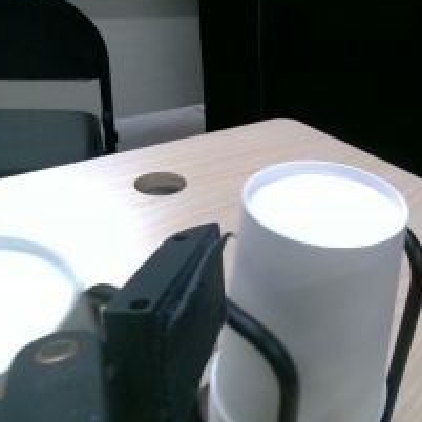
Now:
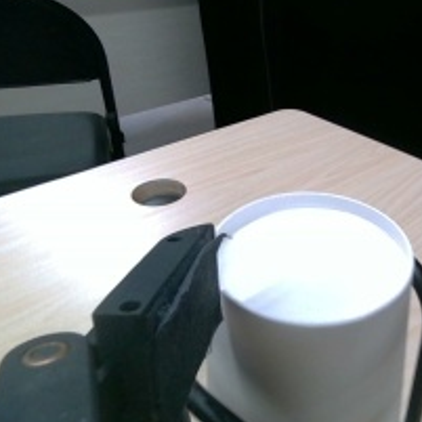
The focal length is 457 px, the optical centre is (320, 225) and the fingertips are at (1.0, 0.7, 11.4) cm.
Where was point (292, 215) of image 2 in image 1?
[299, 181]
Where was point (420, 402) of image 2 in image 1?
[400, 371]
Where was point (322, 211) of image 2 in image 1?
[326, 177]
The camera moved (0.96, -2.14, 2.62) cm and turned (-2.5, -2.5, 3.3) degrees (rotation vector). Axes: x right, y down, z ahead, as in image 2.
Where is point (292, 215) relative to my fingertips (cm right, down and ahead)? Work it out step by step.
Match in image 1: (299, 181)
Lens distortion: small
With the camera's turn undone = (299, 181) rotated by (2.5, 2.5, -3.3) degrees = (316, 162)
Disparity in y = 162 − 215 = -53 px
Pixels from centre = 162 − 225 = -63 px
Depth = (focal length × move down − pixels from centre × move ahead) ÷ disparity = (457 × (-2.14) − (-63) × 2.62) ÷ (-53) = (-977.98 − (-165.06)) ÷ (-53) = -812.92 ÷ (-53) = 15.3 cm
Right of the camera = (x − centre x) × depth ÷ focal length = (292 − 320) × 15.3 ÷ 457 = -0.9 cm
Down from the camera = (y − centre y) × depth ÷ focal length = (215 − 225) × 15.3 ÷ 457 = -0.3 cm
From the fingertips = (right, down, depth) − fingertips = (-0.9, -0.3, 15.3) − (1.0, 0.7, 11.4) = (-1.9, -1.0, 3.9) cm
Is that point where the fingertips would close? no
